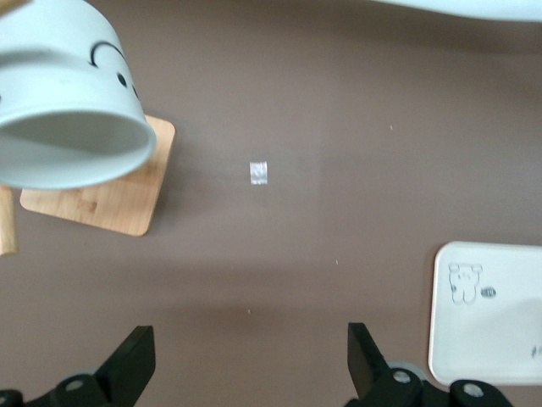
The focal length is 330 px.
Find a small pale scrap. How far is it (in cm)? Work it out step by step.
Location: (258, 172)
Endpoints: (258, 162), (259, 185)
Span in the image = √((259 − 258)² + (185 − 162)²) = 23 px
Physical span ≈ 3.2 cm
Distance from the camera = focal length × physical span / span in the image = 330 × 3.2 / 23 = 45.9 cm
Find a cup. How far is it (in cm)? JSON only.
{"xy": [68, 111], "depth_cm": 15.9}
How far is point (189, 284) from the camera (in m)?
0.451
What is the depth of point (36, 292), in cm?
42.1
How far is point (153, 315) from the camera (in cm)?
44.3
